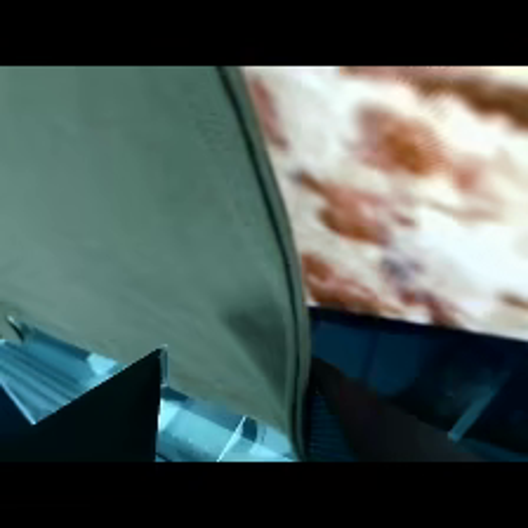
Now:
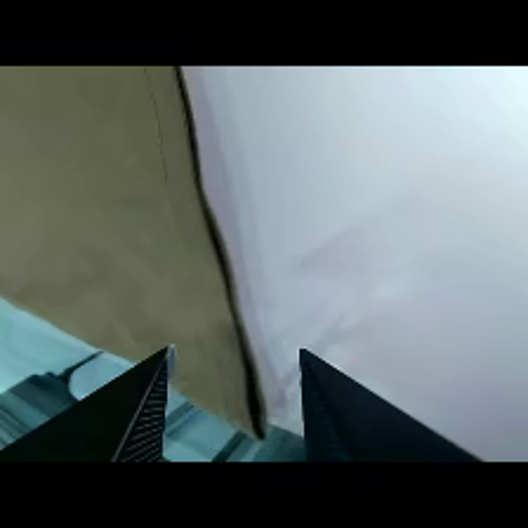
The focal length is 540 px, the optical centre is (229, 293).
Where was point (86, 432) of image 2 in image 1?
on the gripper
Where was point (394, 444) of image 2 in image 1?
on the gripper
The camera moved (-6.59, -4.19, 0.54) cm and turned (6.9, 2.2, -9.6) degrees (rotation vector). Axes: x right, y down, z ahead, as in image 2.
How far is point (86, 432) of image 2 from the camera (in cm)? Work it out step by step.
Same point in image 1: it moves with the camera, so can't triangulate
Estimated depth ≈ 7.3 cm
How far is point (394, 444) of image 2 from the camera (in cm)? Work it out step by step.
Same point in image 1: it moves with the camera, so can't triangulate
Estimated depth ≈ 6.9 cm
